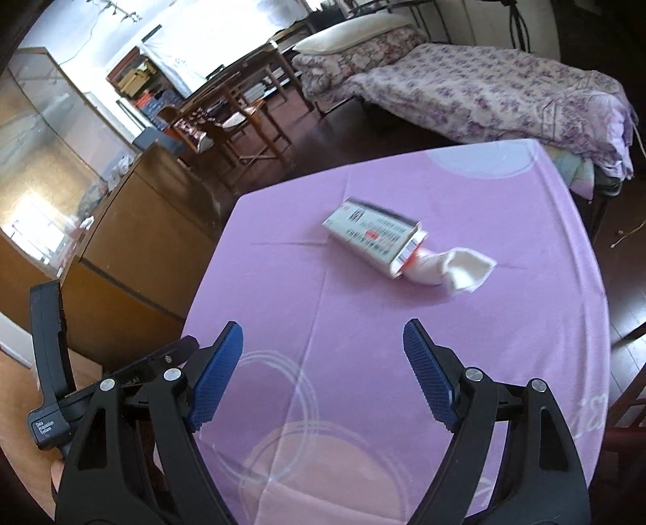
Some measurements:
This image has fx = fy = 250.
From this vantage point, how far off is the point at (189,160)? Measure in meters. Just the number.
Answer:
2.289
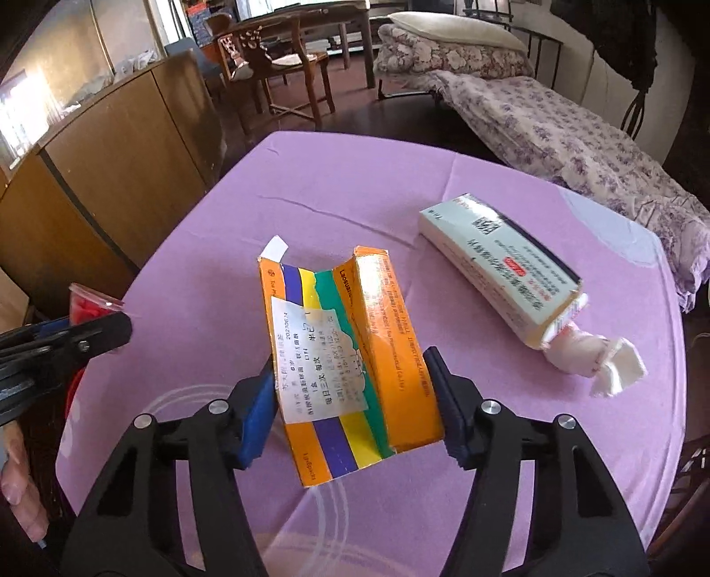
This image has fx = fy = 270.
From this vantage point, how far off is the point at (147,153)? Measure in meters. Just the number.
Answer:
0.535
